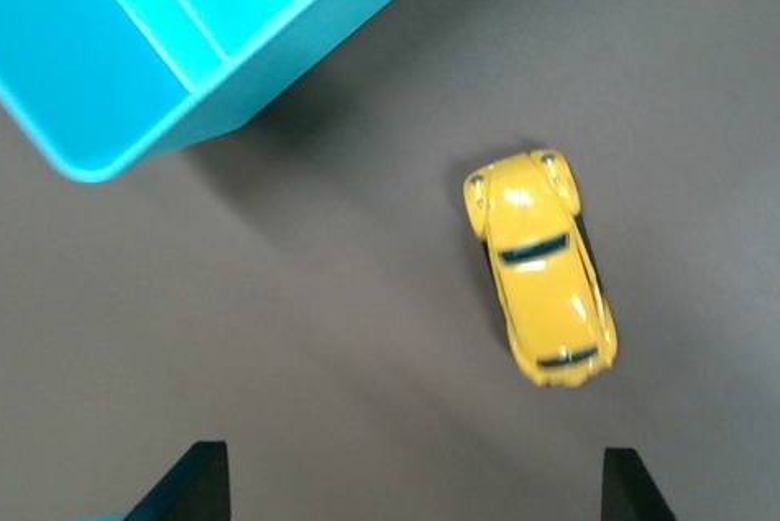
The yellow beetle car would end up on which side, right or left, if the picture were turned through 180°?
left

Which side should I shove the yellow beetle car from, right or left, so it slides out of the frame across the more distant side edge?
right

